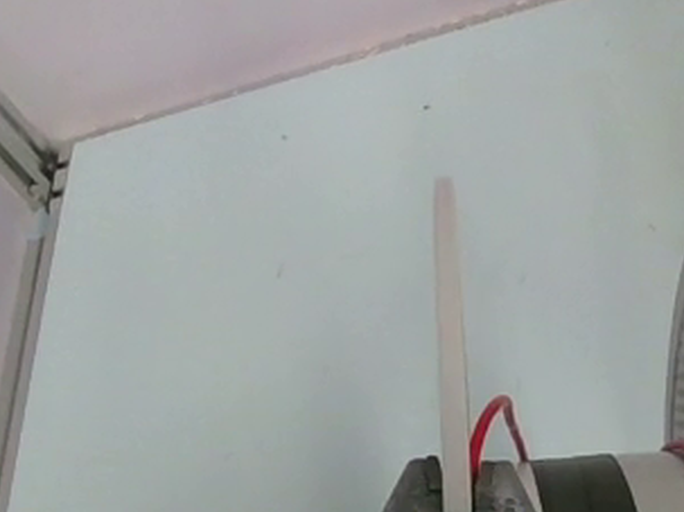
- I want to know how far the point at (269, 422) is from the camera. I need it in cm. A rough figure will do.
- 53 cm
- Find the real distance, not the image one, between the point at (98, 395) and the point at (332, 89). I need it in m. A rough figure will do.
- 0.26 m
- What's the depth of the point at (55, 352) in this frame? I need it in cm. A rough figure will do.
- 62 cm
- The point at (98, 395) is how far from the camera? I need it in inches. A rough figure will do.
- 23 in
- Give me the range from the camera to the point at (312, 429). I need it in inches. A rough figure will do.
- 20 in
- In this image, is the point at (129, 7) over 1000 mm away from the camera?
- nope
